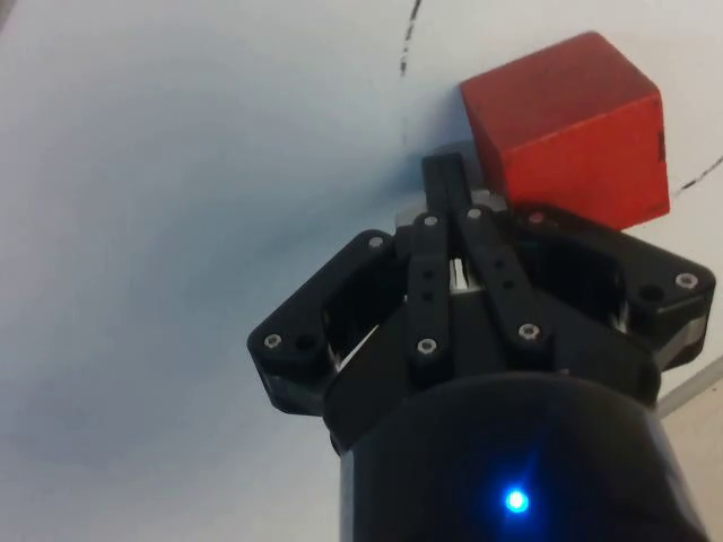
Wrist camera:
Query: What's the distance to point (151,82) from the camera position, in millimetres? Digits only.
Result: 219
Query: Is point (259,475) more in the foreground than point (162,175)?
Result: No.
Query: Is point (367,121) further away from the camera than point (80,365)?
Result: No.
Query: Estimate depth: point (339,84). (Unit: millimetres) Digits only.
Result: 219
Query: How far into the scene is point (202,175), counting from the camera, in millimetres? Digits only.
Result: 243
